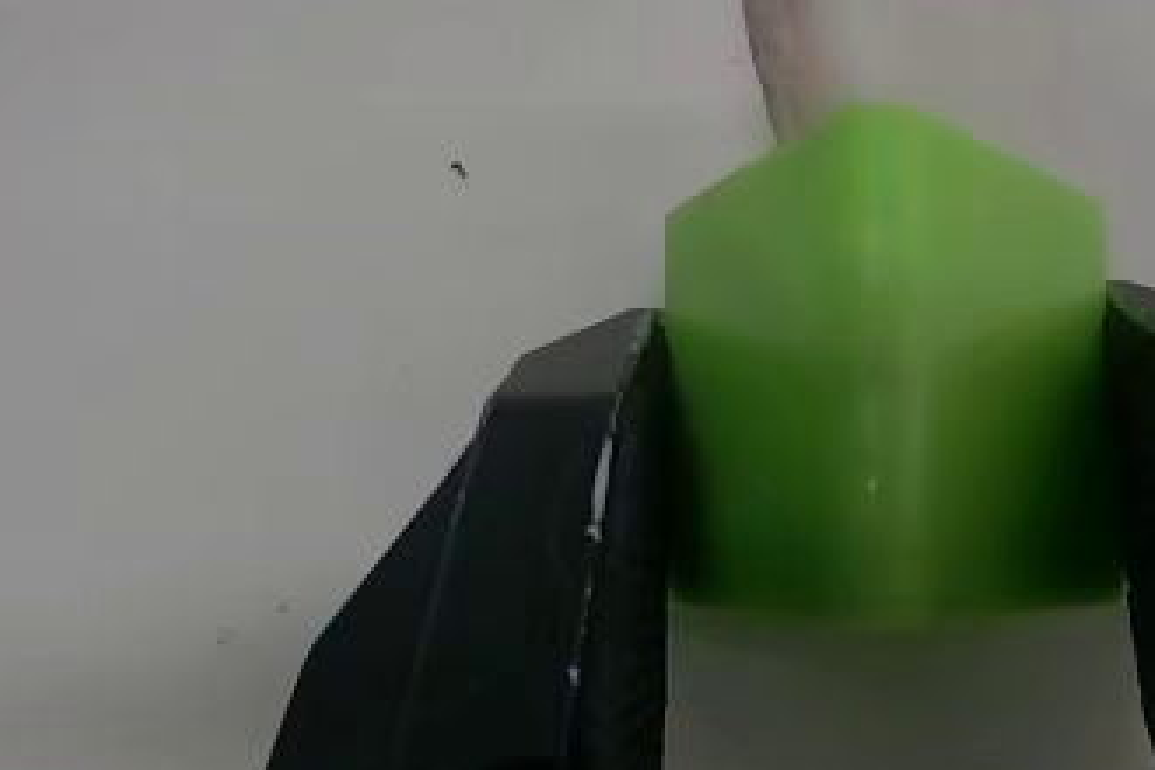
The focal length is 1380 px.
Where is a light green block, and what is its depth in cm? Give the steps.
Pixel: (883, 295)
Edge pixels: (878, 106), (899, 620)
Apparent size = √((899 - 878)² + (620 - 106)²) = 514 px
Physical size ≈ 3.0 cm
Depth = focal length · physical size / apparent size = 1380 · 3.0 / 514 = 8.1 cm
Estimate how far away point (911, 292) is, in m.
0.080
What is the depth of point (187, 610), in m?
0.099
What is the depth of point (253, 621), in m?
0.098
